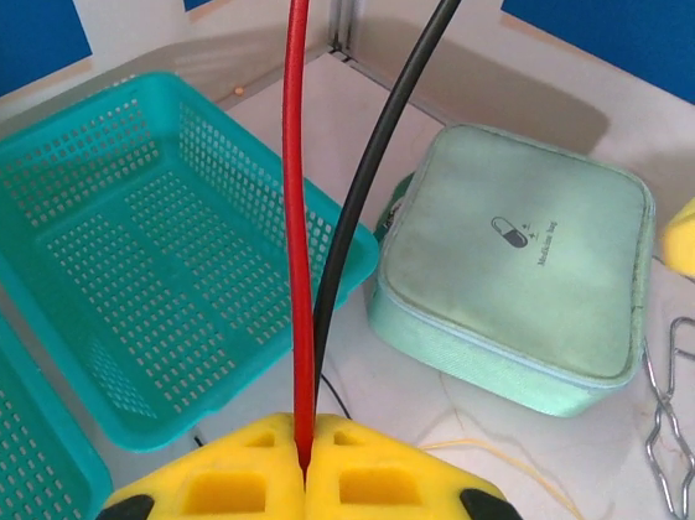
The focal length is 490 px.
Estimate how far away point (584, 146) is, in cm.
61.5
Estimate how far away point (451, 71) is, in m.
0.69
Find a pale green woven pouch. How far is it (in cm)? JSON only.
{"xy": [512, 285], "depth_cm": 42.5}
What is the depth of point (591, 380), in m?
0.38
